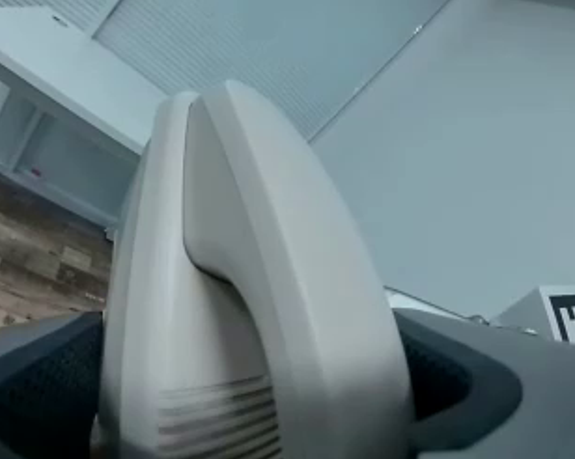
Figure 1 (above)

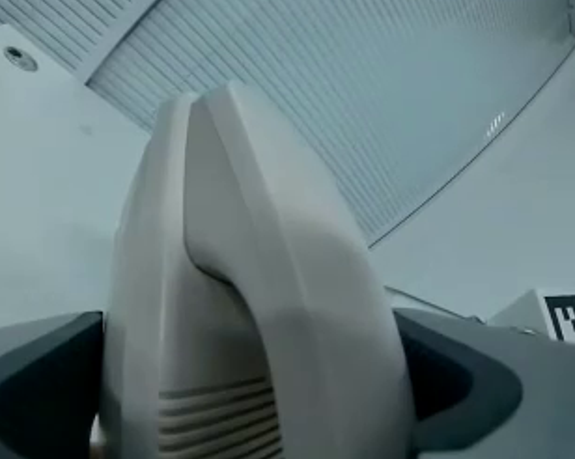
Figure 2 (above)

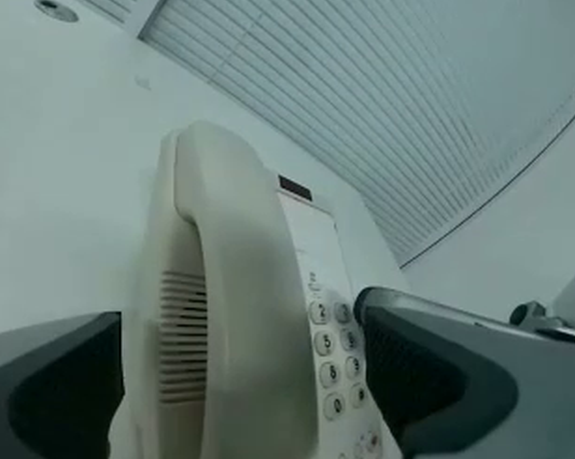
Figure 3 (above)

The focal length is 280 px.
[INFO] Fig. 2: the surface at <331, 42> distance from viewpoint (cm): 57
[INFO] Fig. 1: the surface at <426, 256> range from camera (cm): 107
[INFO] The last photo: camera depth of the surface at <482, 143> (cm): 71
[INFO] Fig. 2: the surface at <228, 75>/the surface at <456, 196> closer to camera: surface at <228, 75>
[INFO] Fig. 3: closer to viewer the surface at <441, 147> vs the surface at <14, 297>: surface at <14, 297>
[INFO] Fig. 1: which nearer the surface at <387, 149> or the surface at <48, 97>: surface at <48, 97>
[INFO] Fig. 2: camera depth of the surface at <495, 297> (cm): 92
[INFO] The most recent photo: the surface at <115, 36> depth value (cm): 31
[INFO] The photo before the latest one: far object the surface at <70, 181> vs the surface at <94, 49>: surface at <94, 49>
